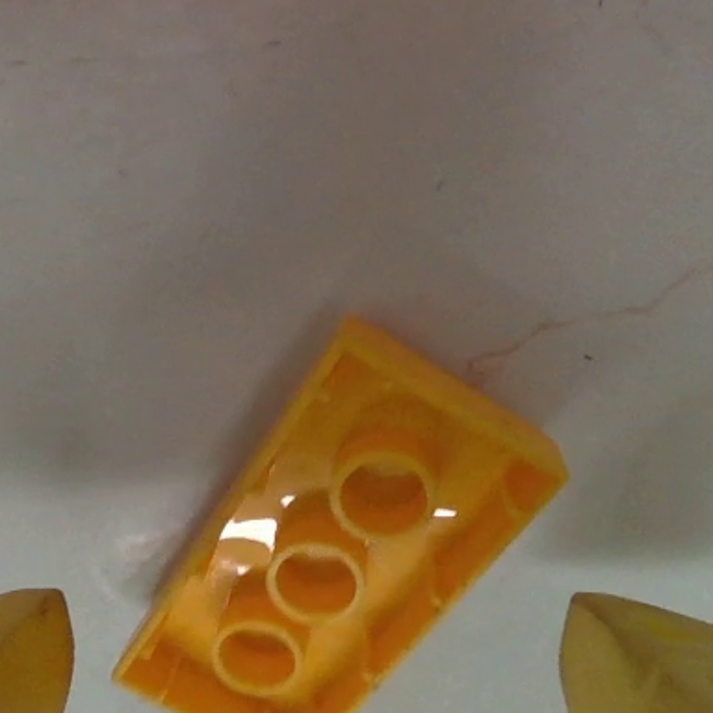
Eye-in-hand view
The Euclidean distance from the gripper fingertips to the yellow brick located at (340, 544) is 12 mm.
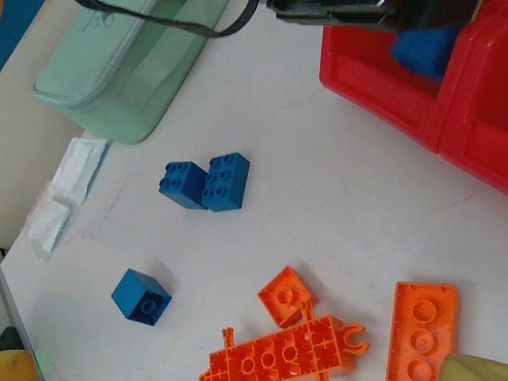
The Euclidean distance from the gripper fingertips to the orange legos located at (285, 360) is 167 mm.
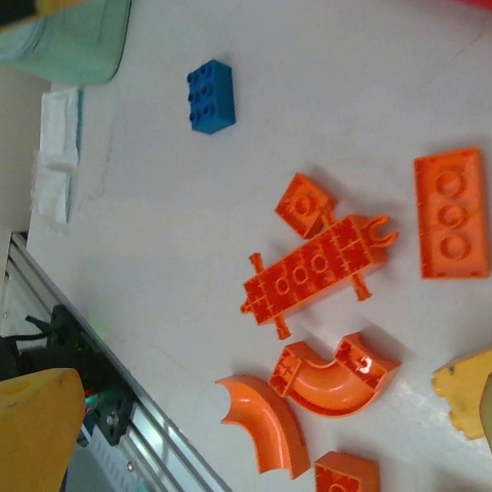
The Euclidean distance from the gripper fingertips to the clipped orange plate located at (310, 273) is 153 mm.
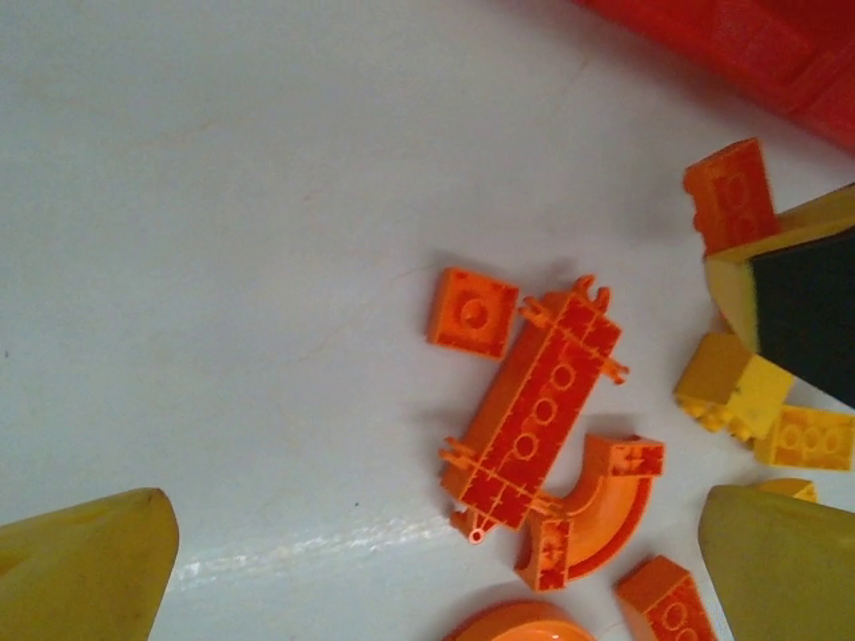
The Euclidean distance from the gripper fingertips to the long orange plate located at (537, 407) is 128 mm.
